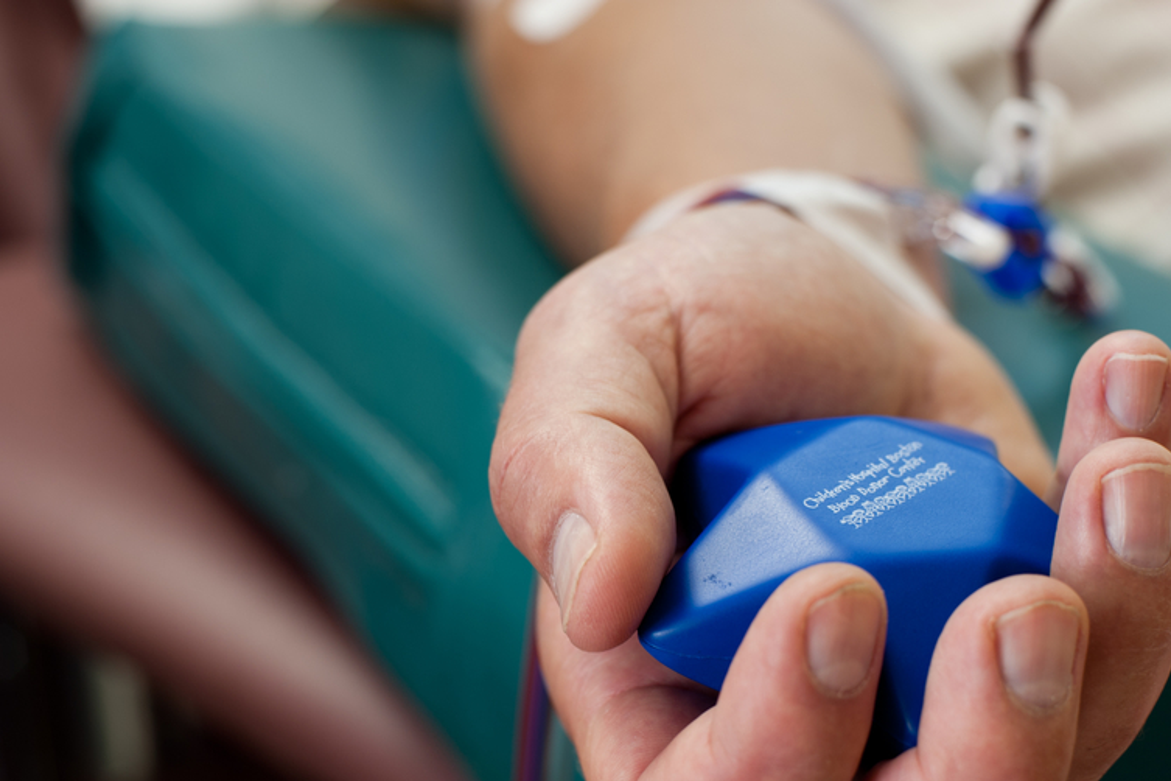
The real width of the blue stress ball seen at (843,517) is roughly 63 millimeters.
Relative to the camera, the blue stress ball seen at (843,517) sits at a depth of 311 millimeters.
